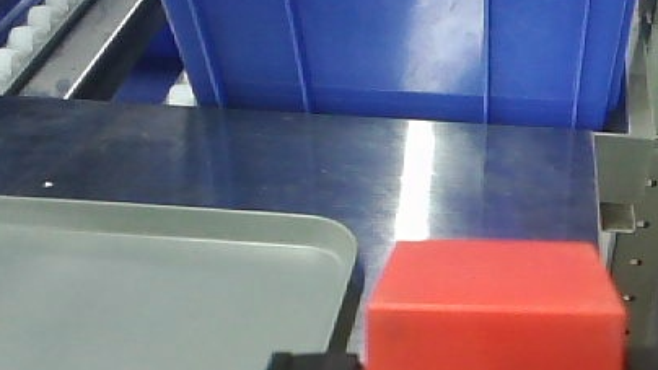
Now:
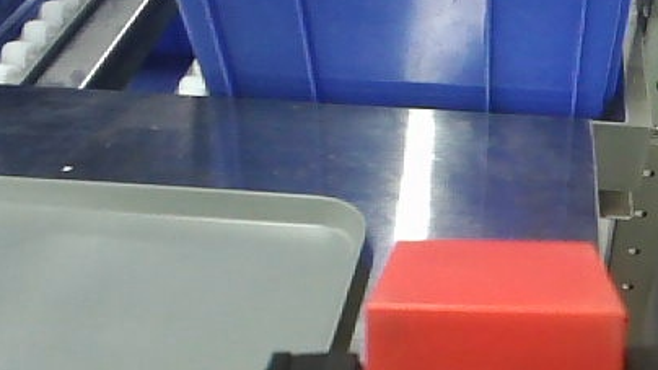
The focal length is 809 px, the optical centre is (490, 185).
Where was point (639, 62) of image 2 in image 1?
[641, 70]
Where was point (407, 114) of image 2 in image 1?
[403, 126]
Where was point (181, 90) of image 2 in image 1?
[170, 100]
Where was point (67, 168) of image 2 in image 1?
[48, 184]
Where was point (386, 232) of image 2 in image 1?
[379, 252]
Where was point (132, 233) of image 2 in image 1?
[115, 254]
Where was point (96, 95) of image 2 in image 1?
[82, 105]
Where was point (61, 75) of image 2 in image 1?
[46, 85]
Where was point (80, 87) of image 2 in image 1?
[65, 97]
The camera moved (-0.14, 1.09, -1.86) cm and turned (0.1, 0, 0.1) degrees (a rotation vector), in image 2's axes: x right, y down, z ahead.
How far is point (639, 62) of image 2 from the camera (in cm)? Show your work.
In image 1: (641, 70)
Lens distortion: small
With the camera's turn undone = (641, 70) rotated by (-0.1, 0, -0.1) degrees = (641, 71)
Disparity in y = 71 - 62 = 9 px, too small to triangulate
Estimated depth: about 65.9 cm
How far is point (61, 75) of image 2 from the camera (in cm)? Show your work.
In image 1: (46, 85)
Lens distortion: small
With the camera's turn undone = (46, 85) rotated by (-0.1, 0, -0.1) degrees = (46, 87)
Disparity in x = 46 - 61 = -15 px
Pixels from centre = 46 - 490 = -444 px
Depth = (focal length * move right - pixels from centre * move ahead) / disparity = (809 * (-0.14) - (-444) * (-1.86)) / (-15) = (-113.26 - 825.84) / (-15) = -939.1 / (-15) = 62.6 cm
